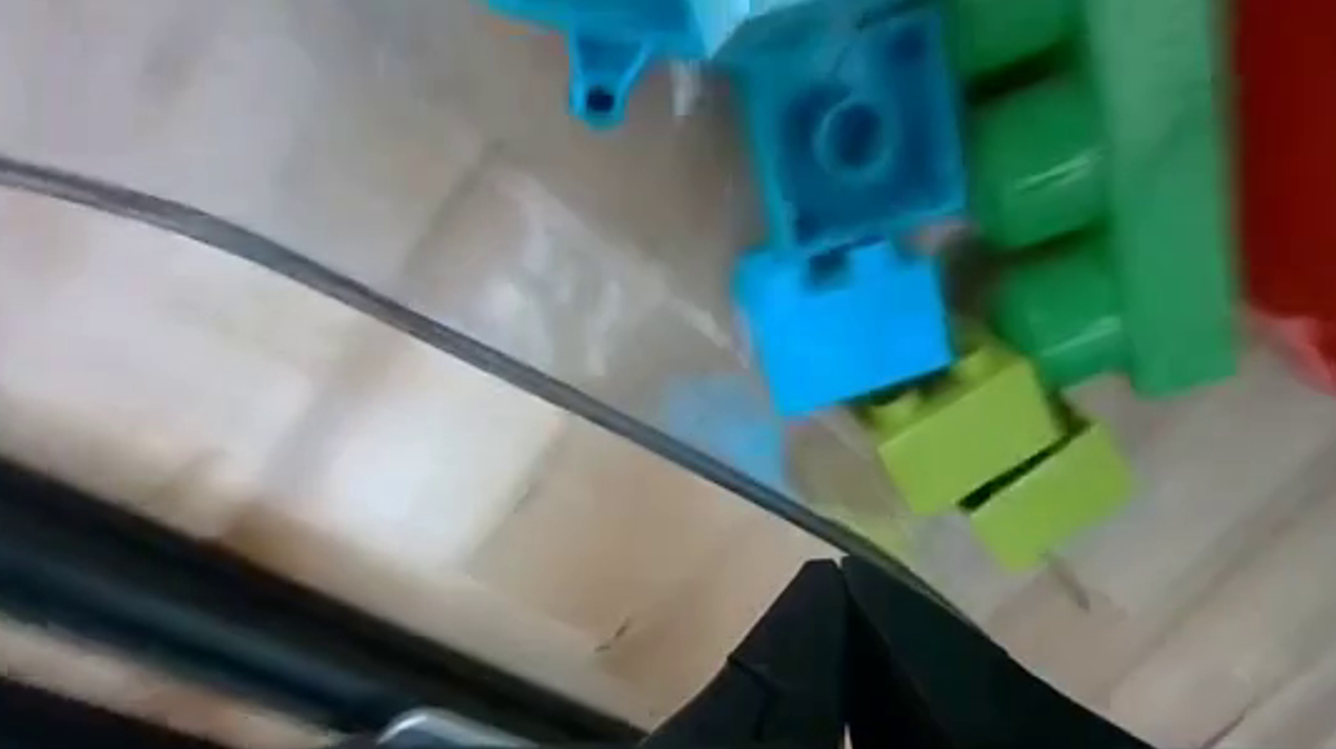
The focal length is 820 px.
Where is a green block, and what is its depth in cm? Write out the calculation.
Position in the image: (973, 422)
Edges: (888, 469), (1036, 376)
Size in pixels = √((1036 − 888)² + (469 − 376)²) = 175 px
True size ≈ 3.6 cm
Depth = focal length × true size ÷ size in pixels = 820 × 3.6 ÷ 175 = 16.9 cm
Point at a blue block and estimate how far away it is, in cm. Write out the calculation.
Position in the image: (845, 311)
Edges: (753, 343), (941, 280)
Size in pixels = √((941 − 753)² + (343 − 280)²) = 198 px
True size ≈ 3.7 cm
Depth = focal length × true size ÷ size in pixels = 820 × 3.7 ÷ 198 = 15.3 cm
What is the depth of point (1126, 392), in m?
0.20
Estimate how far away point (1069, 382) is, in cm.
17.0
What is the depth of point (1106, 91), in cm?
14.6
